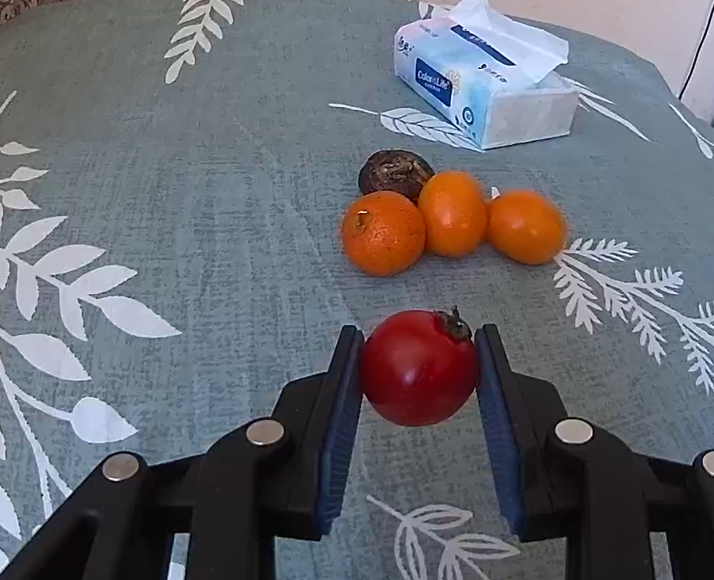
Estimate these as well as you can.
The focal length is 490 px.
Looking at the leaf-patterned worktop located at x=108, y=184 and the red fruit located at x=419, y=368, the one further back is the leaf-patterned worktop.
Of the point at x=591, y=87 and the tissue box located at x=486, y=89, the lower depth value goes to the tissue box located at x=486, y=89.
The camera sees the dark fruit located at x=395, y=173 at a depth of 24.8 centimeters.
